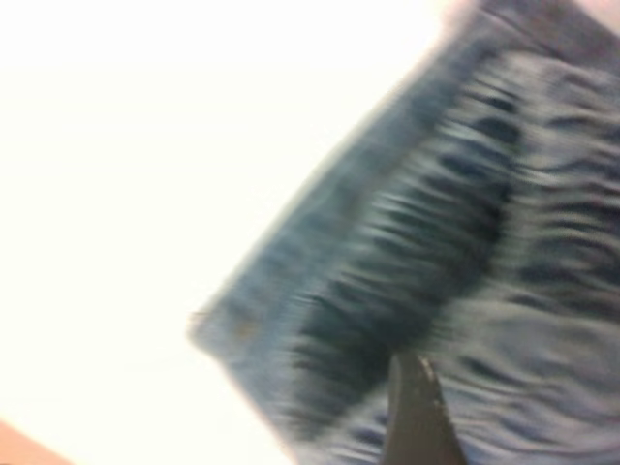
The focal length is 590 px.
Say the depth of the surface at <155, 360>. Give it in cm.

26.3 centimetres

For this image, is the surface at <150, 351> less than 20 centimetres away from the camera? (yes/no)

no

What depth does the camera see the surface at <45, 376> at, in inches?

11.0 inches

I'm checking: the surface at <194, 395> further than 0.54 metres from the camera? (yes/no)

no

